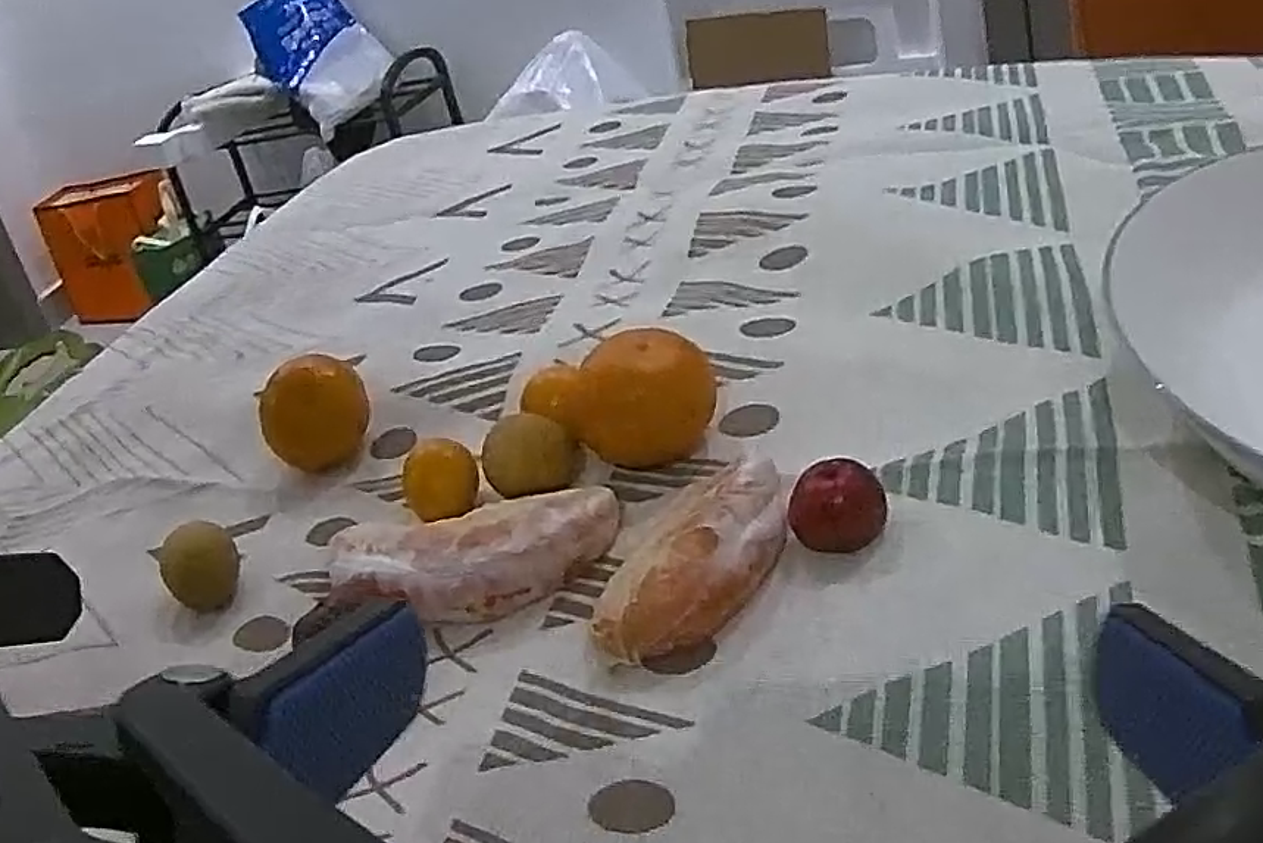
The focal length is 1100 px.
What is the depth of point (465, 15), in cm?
196.2
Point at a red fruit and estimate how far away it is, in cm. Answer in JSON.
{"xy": [841, 502], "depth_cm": 27.7}
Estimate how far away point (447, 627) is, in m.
0.284
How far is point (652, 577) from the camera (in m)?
0.263
